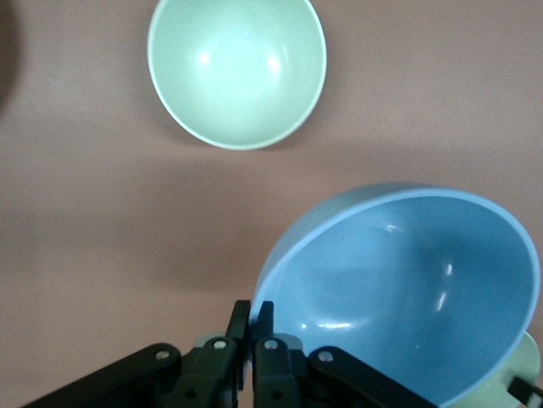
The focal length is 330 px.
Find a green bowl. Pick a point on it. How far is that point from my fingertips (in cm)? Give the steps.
Where the fingertips would meet: pixel (253, 332), depth ≈ 16.4 cm
Green bowl: pixel (238, 65), depth ≈ 29.1 cm
Ahead = object depth - fingertip depth = 29.1 - 16.4 = 12.7 cm
Right of the fingertips ≈ -2.1 cm
Down from the fingertips ≈ -18.8 cm
Total distance = √(ahead² + right² + down²) = √(12.7² + (-2.1)² + (-18.8)²) = 22.8 cm
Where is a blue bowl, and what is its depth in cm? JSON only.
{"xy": [411, 276], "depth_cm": 18.6}
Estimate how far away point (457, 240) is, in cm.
16.3
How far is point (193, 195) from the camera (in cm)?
32.7
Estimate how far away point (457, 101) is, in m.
0.329
